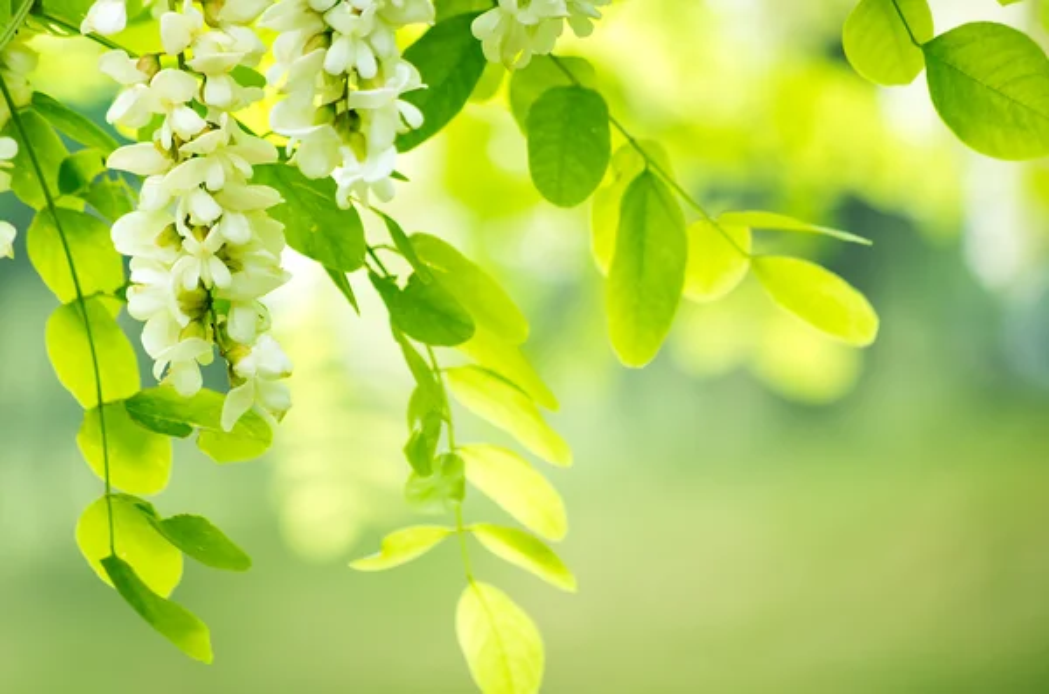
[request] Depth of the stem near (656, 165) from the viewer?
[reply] Approximately 41.8 centimeters.
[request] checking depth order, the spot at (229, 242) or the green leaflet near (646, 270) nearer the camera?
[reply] The spot at (229, 242).
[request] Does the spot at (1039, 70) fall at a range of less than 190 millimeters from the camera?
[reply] Nope.
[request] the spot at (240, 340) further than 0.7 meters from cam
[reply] Nope.
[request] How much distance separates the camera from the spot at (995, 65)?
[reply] Approximately 37.6 centimeters.
